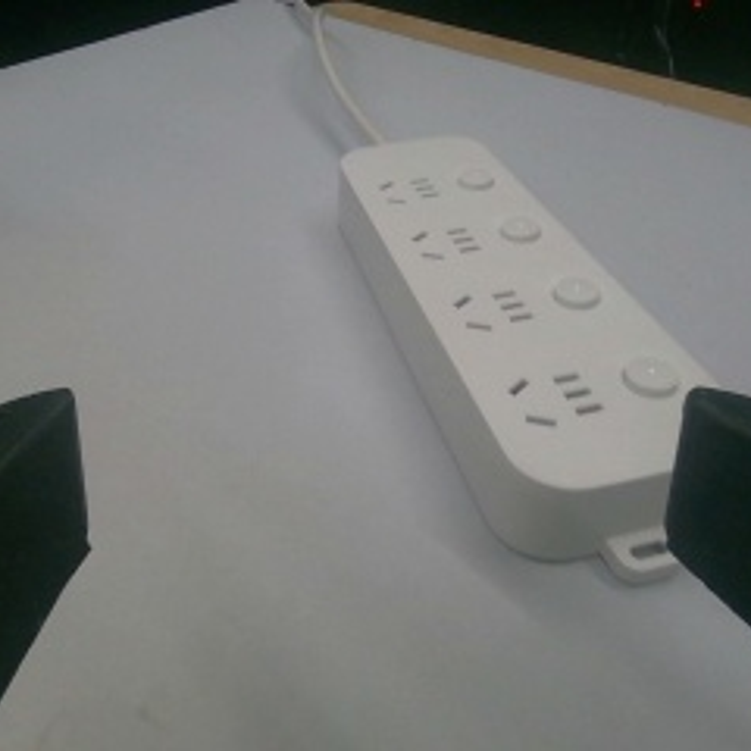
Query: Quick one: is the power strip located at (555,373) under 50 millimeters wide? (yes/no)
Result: No.
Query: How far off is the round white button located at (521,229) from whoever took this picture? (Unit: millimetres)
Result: Depth: 247 millimeters.
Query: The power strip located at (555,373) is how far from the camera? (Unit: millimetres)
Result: It's 192 millimeters away.
